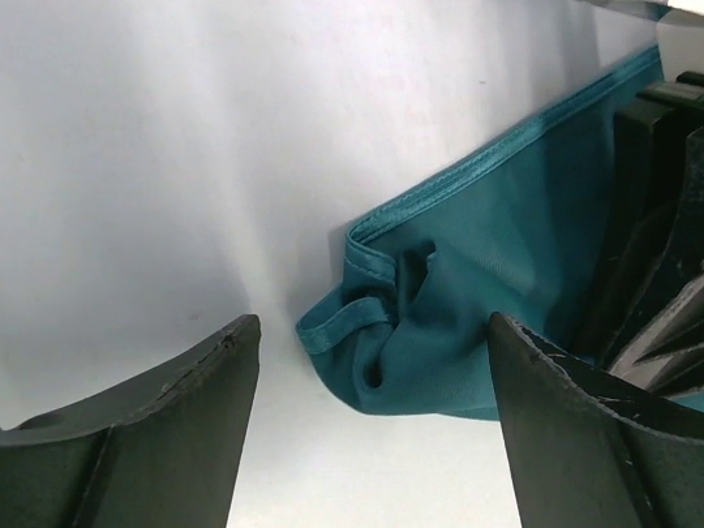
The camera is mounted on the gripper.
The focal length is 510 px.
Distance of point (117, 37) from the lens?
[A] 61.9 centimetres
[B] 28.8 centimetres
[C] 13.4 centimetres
C
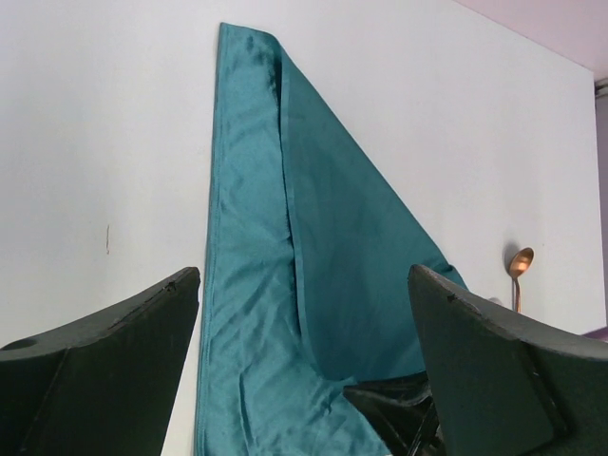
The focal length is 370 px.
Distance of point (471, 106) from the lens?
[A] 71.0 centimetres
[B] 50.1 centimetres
B
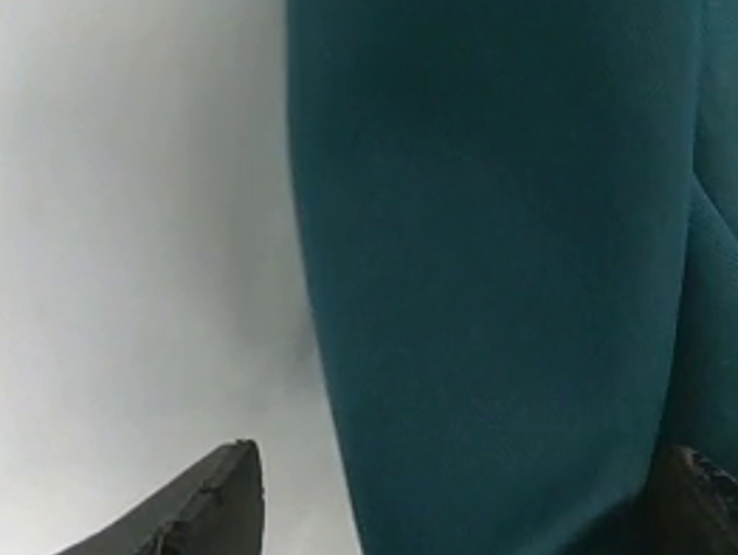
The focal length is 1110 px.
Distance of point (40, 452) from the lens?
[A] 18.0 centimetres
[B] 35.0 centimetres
A
